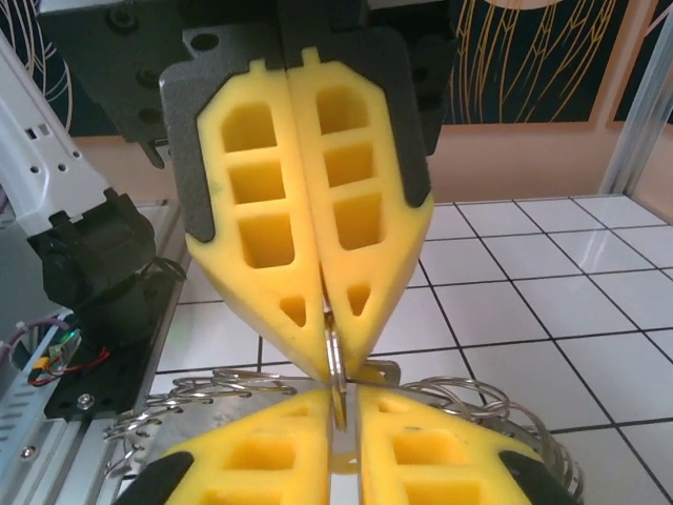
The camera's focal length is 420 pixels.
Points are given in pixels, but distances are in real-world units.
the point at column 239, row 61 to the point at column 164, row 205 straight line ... 65 cm
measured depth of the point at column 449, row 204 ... 67 cm
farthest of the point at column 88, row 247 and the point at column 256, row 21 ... the point at column 88, row 247
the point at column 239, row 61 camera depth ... 9 cm
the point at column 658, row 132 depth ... 67 cm
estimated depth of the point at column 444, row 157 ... 69 cm
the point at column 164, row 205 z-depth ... 67 cm
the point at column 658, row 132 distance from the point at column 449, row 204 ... 36 cm
